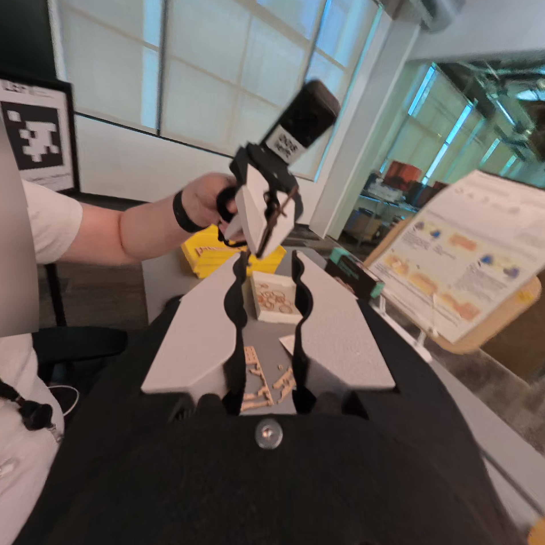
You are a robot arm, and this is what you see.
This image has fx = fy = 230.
Point column 468, row 46 and point column 271, row 181: which one is nearer to the camera? -> point column 271, row 181
Say which is nearer to the lens: point column 428, row 179 or point column 251, row 43. -> point column 251, row 43
How much distance separates the camera from point column 296, row 26? -> roughly 8.2 feet
What's the depth to point column 170, row 307? -> roughly 0.3 feet
Tell me if point column 118, row 197 is beyond 20 feet from the camera. -> no
Report the point-to-point distance between point column 271, row 181 and point column 170, row 307. -> roughly 0.6 feet
